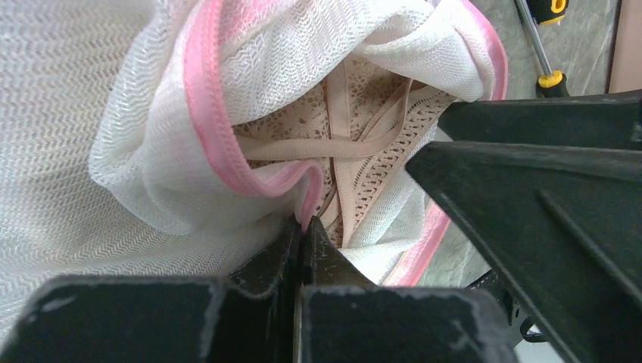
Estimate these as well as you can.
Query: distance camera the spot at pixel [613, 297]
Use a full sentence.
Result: The estimated depth of the spot at pixel [613, 297] from the camera is 8.5cm.
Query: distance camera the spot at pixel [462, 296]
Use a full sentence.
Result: The estimated depth of the spot at pixel [462, 296] from the camera is 3.3cm.
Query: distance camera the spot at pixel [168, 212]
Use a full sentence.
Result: The estimated depth of the spot at pixel [168, 212] from the camera is 10.0cm.
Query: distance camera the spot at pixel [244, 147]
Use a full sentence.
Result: The estimated depth of the spot at pixel [244, 147] from the camera is 11.6cm.
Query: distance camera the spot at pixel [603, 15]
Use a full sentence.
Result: The estimated depth of the spot at pixel [603, 15] from the camera is 33.0cm.
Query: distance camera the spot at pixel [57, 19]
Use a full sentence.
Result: The estimated depth of the spot at pixel [57, 19] from the camera is 8.3cm.
